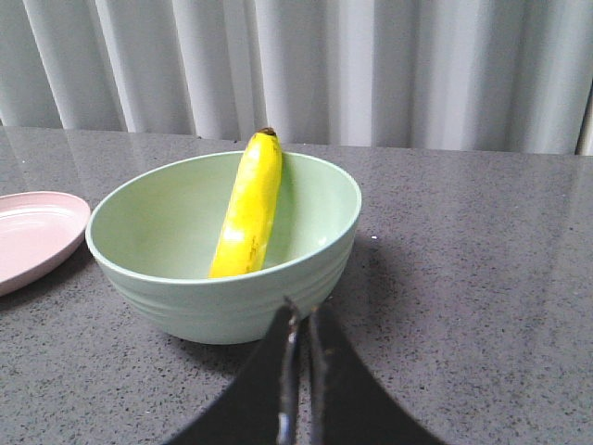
<question>What's the camera depth reading for pixel 20,64? Measure in mm. Answer in a sentence.</question>
<answer>Pixel 20,64 appears at a camera distance of 802 millimetres.</answer>
<question>Along the viewing direction, how far away is the banana at 248,209? Measure in mm. Answer in a sentence.</question>
<answer>Seen from the camera, the banana at 248,209 lies at a depth of 369 millimetres.</answer>
<question>What depth would a depth sensor at the camera report for pixel 47,177? Measure in mm. Answer in a sentence.</question>
<answer>Pixel 47,177 sits 644 millimetres from the camera.</answer>
<question>From where this photo was taken, how far away is the bowl at 185,305? Measure in mm. Answer in a sentence.</question>
<answer>Relative to the camera, the bowl at 185,305 sits at a depth of 263 millimetres.</answer>
<question>depth of pixel 532,168
Measure in mm. Answer in a sentence.</question>
<answer>The estimated depth of pixel 532,168 from the camera is 575 millimetres.</answer>
<question>What's the depth of pixel 295,82 in this frame? Measure in mm. Answer in a sentence.</question>
<answer>The range from the camera to pixel 295,82 is 681 millimetres.</answer>
